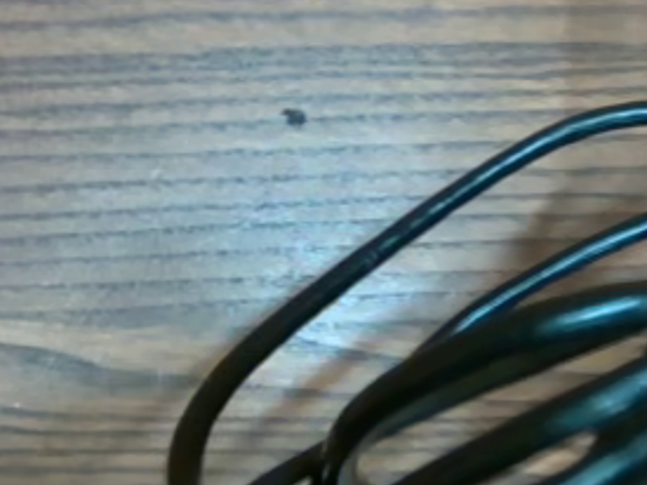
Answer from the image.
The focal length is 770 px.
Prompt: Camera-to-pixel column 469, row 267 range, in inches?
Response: 8.8

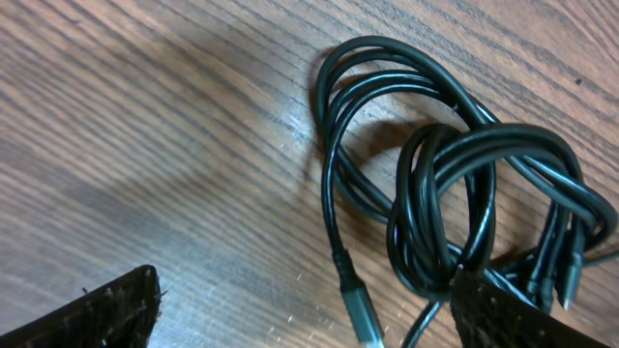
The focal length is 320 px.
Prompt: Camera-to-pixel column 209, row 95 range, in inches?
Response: 5.2

